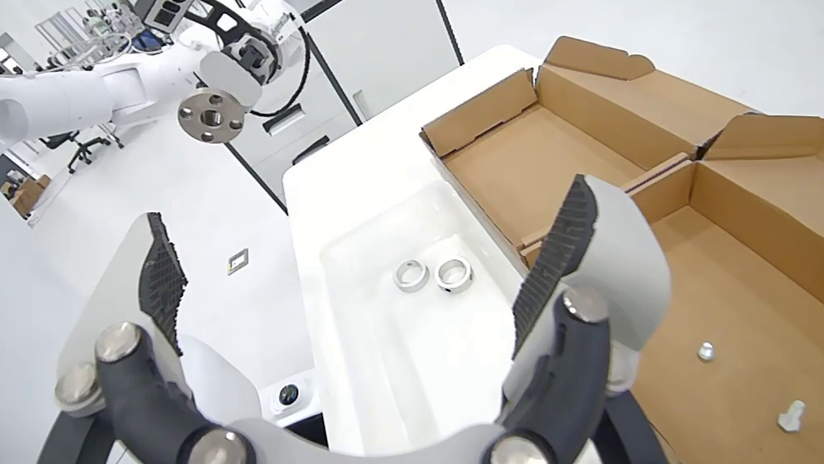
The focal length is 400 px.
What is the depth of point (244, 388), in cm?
56.4
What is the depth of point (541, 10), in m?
2.273
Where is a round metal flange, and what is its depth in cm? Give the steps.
Pixel: (213, 118)
Edges: (179, 108), (243, 124)
Apparent size = sqrt((243 - 179)^2 + (124 - 108)^2) = 66 px
Real size: about 5.6 cm
Depth = focal length * real size / apparent size = 400 * 5.6 / 66 = 33.9 cm
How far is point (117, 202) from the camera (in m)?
3.113
